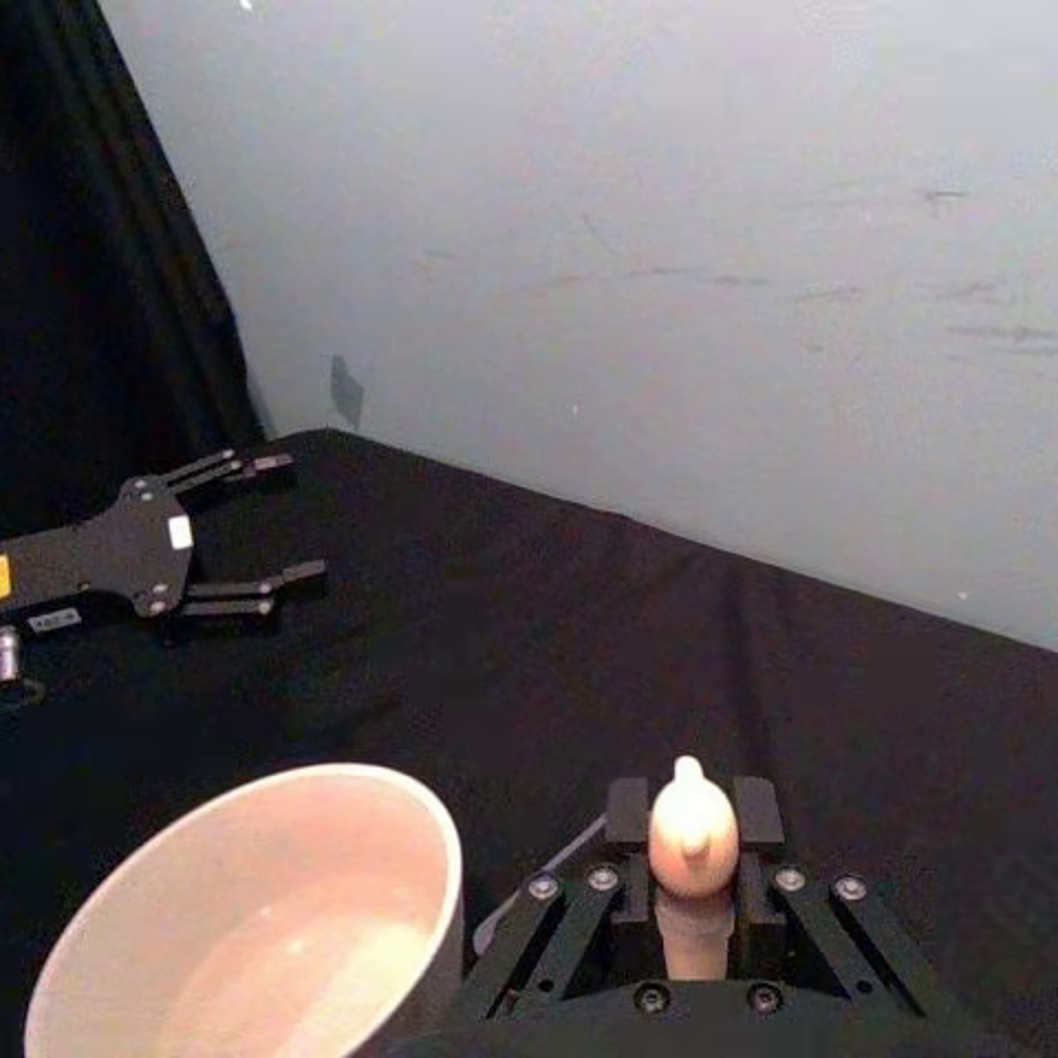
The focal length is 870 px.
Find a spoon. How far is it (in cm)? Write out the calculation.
Position in the image: (691, 823)
Edge pixels: (653, 868), (732, 868)
Size in the image = 732 − 653 = 79 px
Real size ≈ 1.3 cm
Depth = focal length × real size / size in the image = 870 × 1.3 / 79 = 14.3 cm
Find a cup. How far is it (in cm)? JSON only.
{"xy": [170, 904], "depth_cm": 30.7}
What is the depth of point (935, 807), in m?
0.359
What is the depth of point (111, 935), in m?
0.288
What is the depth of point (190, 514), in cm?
42.0
